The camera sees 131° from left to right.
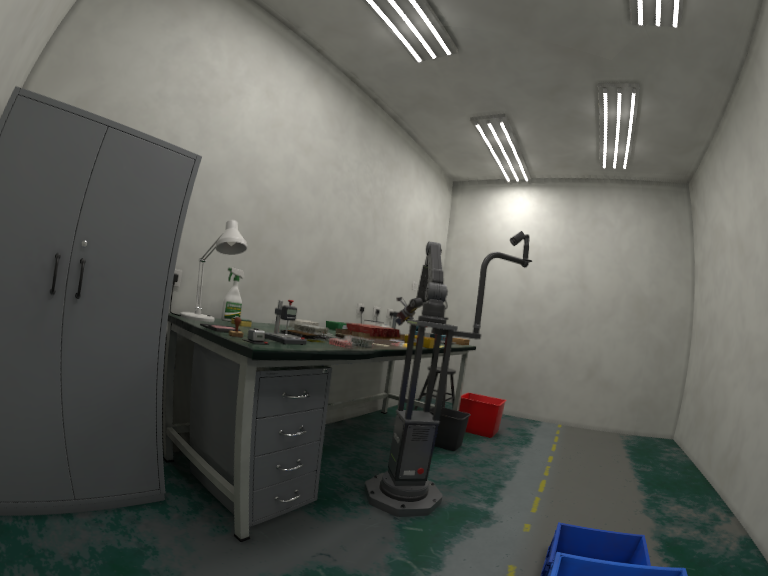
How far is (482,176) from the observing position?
12.417ft

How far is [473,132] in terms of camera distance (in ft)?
9.392

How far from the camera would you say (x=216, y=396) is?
3.871 feet

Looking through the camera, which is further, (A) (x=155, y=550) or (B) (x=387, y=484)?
(B) (x=387, y=484)

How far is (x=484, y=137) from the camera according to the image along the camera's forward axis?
9.162 feet

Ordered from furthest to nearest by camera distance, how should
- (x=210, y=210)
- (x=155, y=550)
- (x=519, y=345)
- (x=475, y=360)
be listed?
(x=475, y=360)
(x=519, y=345)
(x=210, y=210)
(x=155, y=550)

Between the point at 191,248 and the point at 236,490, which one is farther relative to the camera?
the point at 191,248

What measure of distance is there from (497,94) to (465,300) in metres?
2.284

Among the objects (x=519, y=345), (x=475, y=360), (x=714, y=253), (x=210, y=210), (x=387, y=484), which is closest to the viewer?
(x=387, y=484)

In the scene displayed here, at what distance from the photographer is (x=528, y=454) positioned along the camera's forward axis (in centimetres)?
216.9

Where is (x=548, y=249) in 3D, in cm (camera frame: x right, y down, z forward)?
(178.6, -41.8, 334.6)

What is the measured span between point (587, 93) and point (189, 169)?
8.473 feet

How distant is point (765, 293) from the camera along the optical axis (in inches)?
41.68

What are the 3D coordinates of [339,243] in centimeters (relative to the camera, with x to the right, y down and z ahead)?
(-32.5, -32.5, 243.3)

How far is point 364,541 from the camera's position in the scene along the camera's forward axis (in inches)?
42.07

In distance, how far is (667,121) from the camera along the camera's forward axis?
1788 mm

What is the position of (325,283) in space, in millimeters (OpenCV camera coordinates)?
(-411, -32, 2345)

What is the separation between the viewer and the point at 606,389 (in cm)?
279.3

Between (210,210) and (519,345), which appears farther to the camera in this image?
(519,345)

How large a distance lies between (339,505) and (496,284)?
292.1 centimetres

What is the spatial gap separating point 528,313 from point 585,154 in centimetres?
176.8

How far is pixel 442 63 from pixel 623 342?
3029mm

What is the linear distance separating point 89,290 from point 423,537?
5.101ft
